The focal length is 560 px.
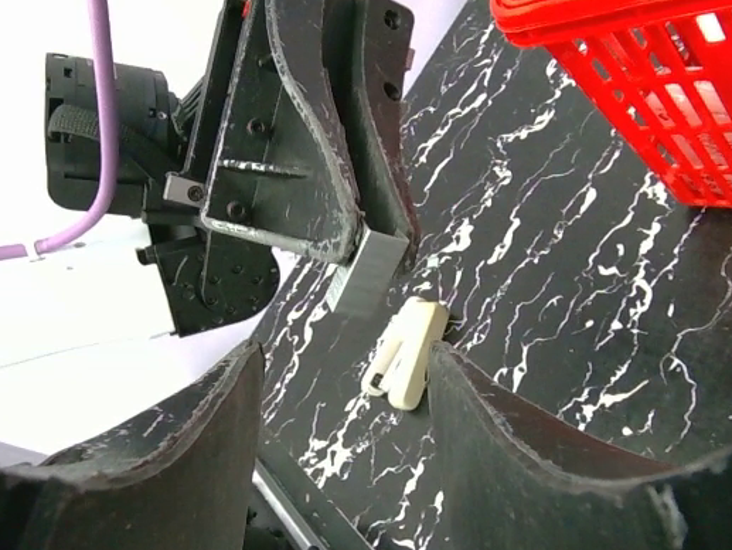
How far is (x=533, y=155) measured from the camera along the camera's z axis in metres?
0.569

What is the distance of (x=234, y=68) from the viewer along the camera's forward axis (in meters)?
0.204

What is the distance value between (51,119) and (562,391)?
38.3 cm

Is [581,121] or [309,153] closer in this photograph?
[309,153]

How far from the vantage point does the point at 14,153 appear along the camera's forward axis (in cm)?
57.2

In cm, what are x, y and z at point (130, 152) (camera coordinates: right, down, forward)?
(-10.9, -5.7, 25.4)

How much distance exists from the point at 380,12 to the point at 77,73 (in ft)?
0.442

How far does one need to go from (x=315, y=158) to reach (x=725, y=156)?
30.3 cm

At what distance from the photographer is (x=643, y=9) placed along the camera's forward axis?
0.251 m

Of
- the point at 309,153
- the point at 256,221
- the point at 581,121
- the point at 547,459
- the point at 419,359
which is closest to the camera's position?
the point at 547,459

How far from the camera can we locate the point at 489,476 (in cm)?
8.4

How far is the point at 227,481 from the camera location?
102 millimetres

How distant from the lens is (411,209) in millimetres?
154

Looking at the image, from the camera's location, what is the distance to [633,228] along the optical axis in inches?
18.09

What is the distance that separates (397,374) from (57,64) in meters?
0.367

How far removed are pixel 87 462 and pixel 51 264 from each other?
24.7 cm

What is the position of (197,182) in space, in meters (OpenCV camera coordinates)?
(-0.063, -0.034, 0.205)

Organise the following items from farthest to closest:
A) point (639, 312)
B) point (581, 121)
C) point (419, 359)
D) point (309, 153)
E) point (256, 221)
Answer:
point (581, 121) → point (419, 359) → point (639, 312) → point (256, 221) → point (309, 153)

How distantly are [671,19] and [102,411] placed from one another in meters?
0.733

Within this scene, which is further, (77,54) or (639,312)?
(77,54)

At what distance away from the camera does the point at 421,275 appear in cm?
59.1

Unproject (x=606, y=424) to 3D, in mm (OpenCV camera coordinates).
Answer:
(174, 108, 400)

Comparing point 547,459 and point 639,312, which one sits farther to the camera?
point 639,312
